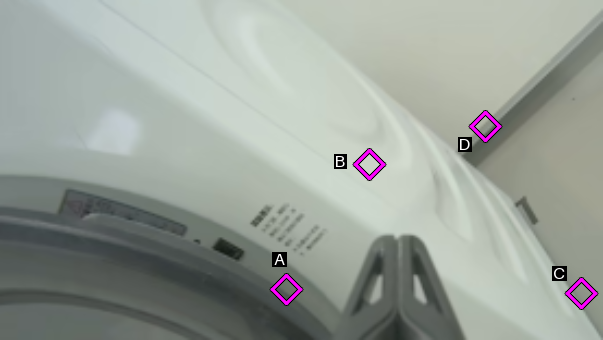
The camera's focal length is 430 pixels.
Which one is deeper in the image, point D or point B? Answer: point D
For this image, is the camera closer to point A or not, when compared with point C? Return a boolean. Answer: true
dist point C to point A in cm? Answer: 46.7 centimeters
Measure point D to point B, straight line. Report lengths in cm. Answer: 59.0 centimeters
